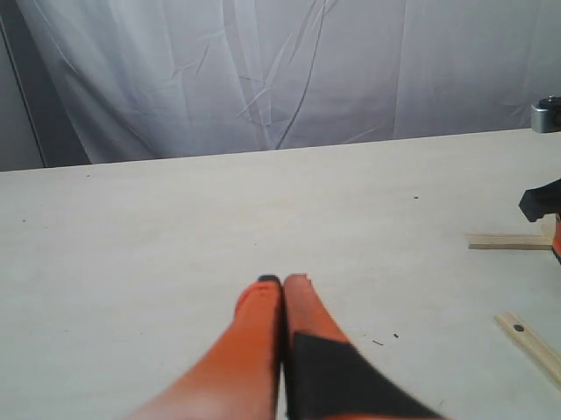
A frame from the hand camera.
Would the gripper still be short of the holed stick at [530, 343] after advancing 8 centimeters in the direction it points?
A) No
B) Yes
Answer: B)
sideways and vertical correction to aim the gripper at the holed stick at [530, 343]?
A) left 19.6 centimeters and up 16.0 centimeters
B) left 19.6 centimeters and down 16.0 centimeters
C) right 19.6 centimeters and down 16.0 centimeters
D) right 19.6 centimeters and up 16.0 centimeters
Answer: C)
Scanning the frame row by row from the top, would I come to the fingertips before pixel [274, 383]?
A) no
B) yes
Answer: B)
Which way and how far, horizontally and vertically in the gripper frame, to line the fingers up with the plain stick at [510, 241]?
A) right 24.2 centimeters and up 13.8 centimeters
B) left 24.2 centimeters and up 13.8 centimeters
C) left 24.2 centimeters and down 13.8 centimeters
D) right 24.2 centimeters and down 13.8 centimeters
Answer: D)
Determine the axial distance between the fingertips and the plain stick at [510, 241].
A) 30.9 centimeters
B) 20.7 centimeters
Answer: A)
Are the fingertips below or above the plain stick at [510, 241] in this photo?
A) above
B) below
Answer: B)
